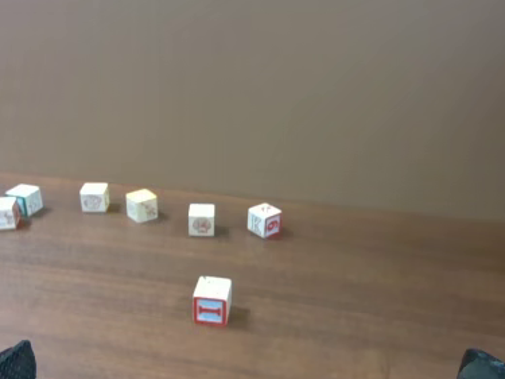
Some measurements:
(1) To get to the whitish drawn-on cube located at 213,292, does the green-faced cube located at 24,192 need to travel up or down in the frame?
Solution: down
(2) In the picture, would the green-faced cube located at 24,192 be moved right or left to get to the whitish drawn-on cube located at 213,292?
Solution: right
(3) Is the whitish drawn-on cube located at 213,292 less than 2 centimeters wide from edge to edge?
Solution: no
